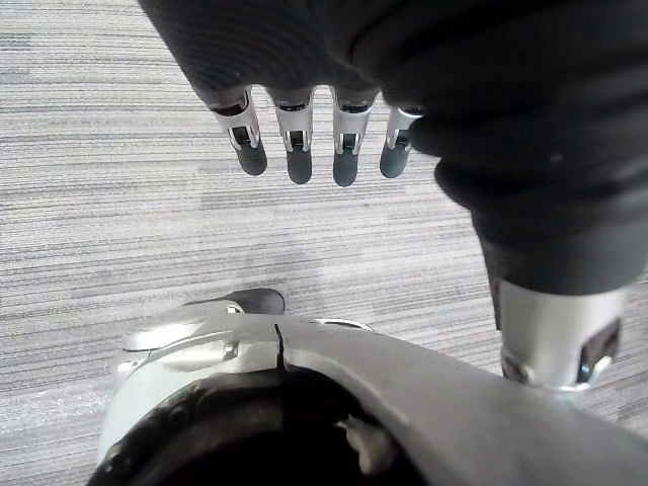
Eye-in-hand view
[request] Tell me: the surface at column 252, row 302 or the surface at column 382, row 248, which is nearer the camera? Use a full sentence.
[reply] Between the surface at column 252, row 302 and the surface at column 382, row 248, the one closer to the camera is the surface at column 252, row 302.
[request] Is the surface at column 172, row 290 out past 710 mm from the camera?
[reply] No
[request] distance from the surface at column 252, row 302 to the surface at column 382, row 248 in millimeters? Use a full sentence.
[reply] The actual distance between the surface at column 252, row 302 and the surface at column 382, row 248 is close to 286 mm.
[request] Give the depth of the surface at column 576, row 340 relative to the camera. Answer in millimeters. Use a full sentence.
[reply] The scene depth at the surface at column 576, row 340 is 68 mm.
[request] distance the surface at column 576, row 340 and the surface at column 43, row 203
Answer in millimeters. Use a full sentence.
[reply] The distance separating the surface at column 576, row 340 and the surface at column 43, row 203 is roughly 706 mm.
[request] In this photo, does the surface at column 43, row 203 lie less than 1000 mm from the point the shot was taken from?
[reply] Yes
[request] distance from camera to the surface at column 22, row 407 in millimeters? Use a full sentence.
[reply] The distance between the lens and the surface at column 22, row 407 is 498 mm.
